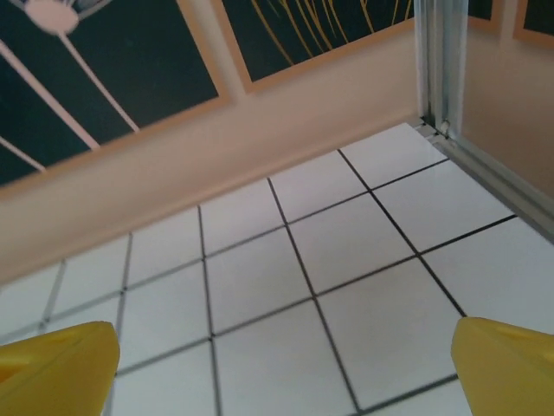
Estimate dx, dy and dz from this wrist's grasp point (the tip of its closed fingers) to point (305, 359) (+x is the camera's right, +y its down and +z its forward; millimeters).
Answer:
(21, 82, 175)

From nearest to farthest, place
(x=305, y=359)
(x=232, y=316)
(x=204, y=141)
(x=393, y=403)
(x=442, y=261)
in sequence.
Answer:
(x=393, y=403)
(x=305, y=359)
(x=442, y=261)
(x=232, y=316)
(x=204, y=141)

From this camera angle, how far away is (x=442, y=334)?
0.820 ft

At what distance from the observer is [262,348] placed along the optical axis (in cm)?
28.6

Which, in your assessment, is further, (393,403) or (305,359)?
(305,359)

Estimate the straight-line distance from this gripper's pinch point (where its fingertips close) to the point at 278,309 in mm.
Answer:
222

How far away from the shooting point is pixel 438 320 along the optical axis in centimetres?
25.8

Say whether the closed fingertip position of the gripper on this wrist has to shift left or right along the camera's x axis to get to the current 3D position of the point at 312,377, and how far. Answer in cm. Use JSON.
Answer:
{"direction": "right", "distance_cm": 2.5}

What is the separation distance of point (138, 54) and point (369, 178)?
288 mm

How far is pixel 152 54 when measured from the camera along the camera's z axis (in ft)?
1.201

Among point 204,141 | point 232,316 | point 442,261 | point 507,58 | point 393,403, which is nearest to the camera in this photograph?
point 393,403

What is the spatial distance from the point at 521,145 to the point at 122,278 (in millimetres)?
467

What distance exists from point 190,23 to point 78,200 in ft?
0.878

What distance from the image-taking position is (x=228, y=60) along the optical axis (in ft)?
1.271

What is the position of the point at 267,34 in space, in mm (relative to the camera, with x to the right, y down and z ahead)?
(-11, -198, 379)

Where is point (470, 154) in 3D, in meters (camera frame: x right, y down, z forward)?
(0.223, -0.066, 0.391)

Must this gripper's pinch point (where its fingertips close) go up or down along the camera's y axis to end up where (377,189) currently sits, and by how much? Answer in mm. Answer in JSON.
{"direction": "up", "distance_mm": 59}

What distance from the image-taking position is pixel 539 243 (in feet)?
0.909

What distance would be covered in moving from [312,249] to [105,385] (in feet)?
0.890

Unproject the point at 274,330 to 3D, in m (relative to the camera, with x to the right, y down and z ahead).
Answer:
(-0.002, 0.102, 0.294)

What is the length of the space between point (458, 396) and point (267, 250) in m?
0.207

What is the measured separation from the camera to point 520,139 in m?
0.357

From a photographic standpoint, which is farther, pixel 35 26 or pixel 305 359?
pixel 35 26

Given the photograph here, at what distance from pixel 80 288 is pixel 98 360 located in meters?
0.384

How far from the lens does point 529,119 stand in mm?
339

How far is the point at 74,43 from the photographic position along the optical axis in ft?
1.129

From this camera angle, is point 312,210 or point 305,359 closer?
point 305,359
